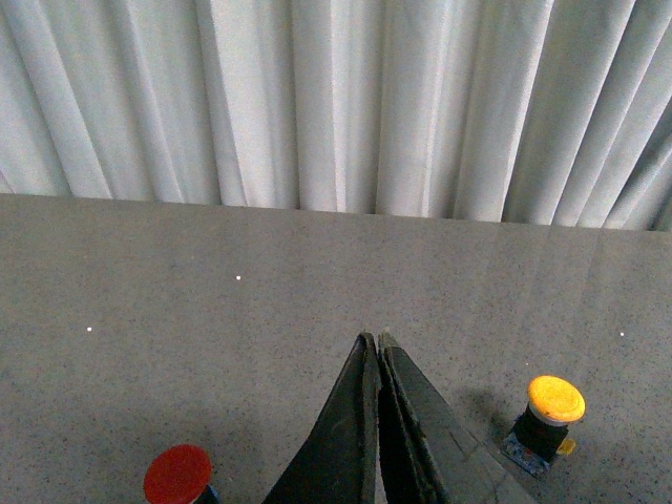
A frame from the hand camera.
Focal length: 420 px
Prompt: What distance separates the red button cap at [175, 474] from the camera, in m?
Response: 0.231 metres

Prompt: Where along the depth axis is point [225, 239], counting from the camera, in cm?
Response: 63.1 centimetres

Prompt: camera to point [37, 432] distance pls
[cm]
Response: 34.0 centimetres

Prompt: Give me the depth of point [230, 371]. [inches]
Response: 15.8 inches

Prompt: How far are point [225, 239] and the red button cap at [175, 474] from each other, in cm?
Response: 43.3 centimetres

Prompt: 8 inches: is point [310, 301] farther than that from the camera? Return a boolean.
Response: True

